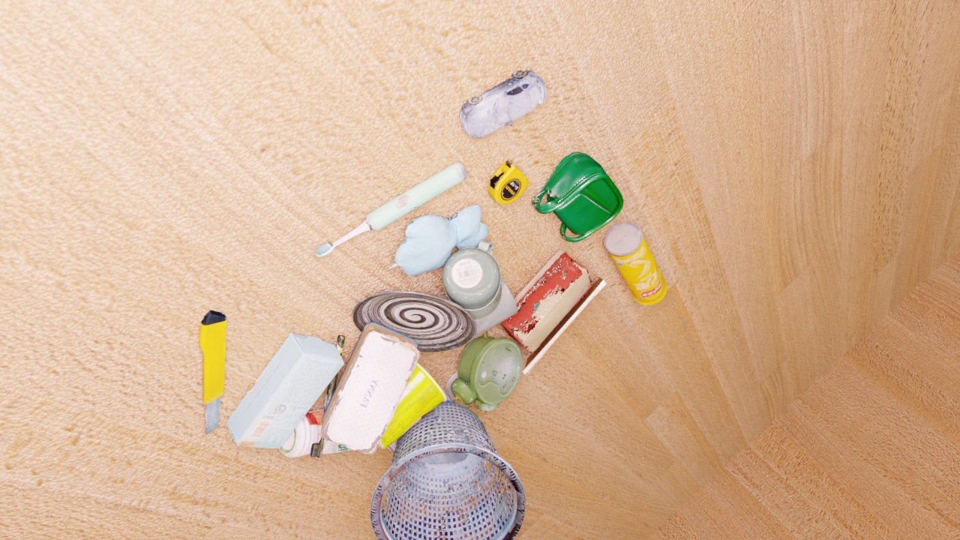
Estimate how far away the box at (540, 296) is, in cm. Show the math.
Edge pixels: (578, 263), (513, 338)
Real size parallel to the image plane ≈ 16.9 cm
Apparent size = √((578 - 513)² + (338 - 263)²) = 99 px
Focal length ≈ 690 px
Depth = focal length × real size / apparent size = 690 × 16.9 / 99 = 117.8 cm
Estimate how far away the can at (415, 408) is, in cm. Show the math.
Edge pixels: (381, 445), (441, 387)
Real size parallel to the image plane ≈ 14.4 cm
Apparent size = √((441 - 381)² + (445 - 387)²) = 83 px
Depth = focal length × real size / apparent size = 690 × 14.4 / 83 = 119.7 cm
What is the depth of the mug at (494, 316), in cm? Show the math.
Edge pixels: (509, 288), (474, 337)
Real size parallel to the image plane ≈ 9.5 cm
Apparent size = √((509 - 474)² + (337 - 288)²) = 60 px
Depth = focal length × real size / apparent size = 690 × 9.5 / 60 = 109.2 cm
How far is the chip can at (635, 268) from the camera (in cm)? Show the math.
Edge pixels: (615, 224), (659, 301)
Real size parallel to the image plane ≈ 16.7 cm
Apparent size = √((659 - 615)² + (301 - 224)²) = 89 px
Depth = focal length × real size / apparent size = 690 × 16.7 / 89 = 129.5 cm
